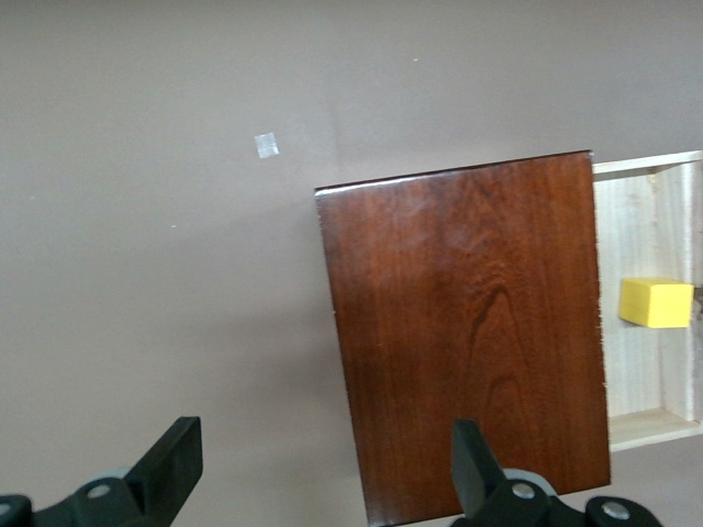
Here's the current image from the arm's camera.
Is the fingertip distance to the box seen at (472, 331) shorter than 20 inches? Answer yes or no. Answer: Yes.
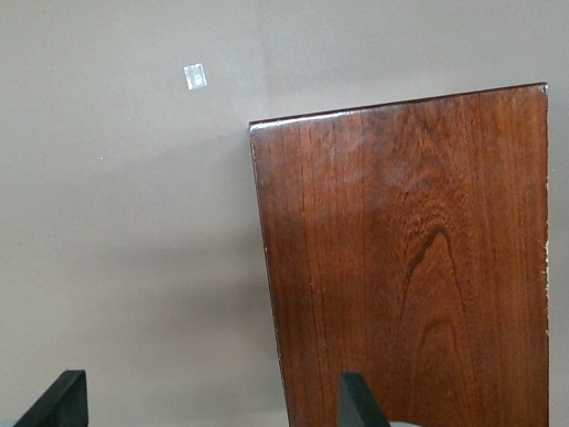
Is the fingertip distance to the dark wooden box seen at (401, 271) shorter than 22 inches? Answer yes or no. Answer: Yes.
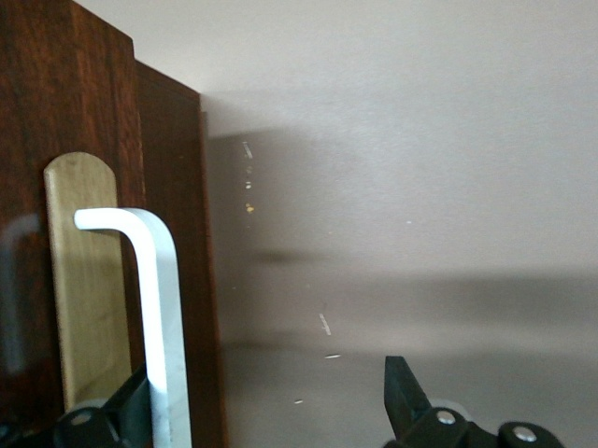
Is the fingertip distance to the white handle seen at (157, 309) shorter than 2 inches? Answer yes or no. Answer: No.
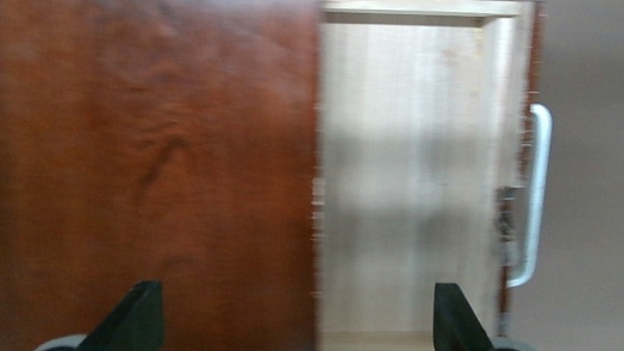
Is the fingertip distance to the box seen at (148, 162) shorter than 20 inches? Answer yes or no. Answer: Yes.
